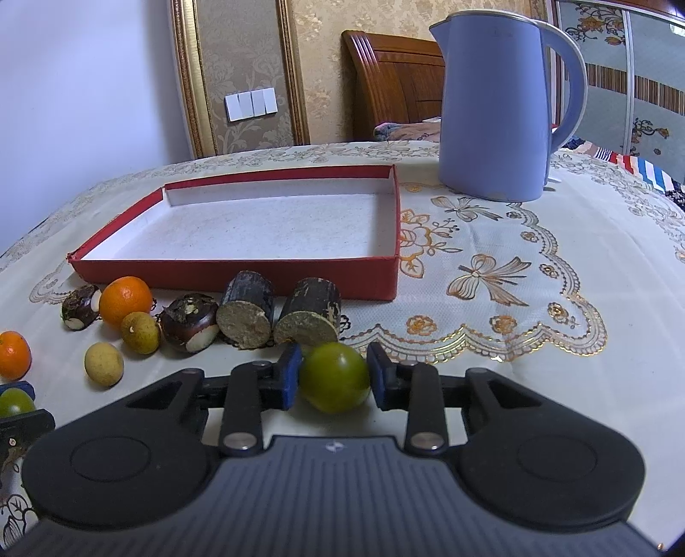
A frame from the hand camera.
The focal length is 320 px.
How much is the distance from the tall pale-blue plastic kettle at (497, 107) to the yellower green fruit at (334, 377)?

roughly 32.7 cm

Is the tall pale-blue plastic kettle at (497, 107) at a shallower depth than the yellower green fruit at (334, 377)?

no

I want to know how far point (146, 67) is from the camera.

roughly 72.1 cm

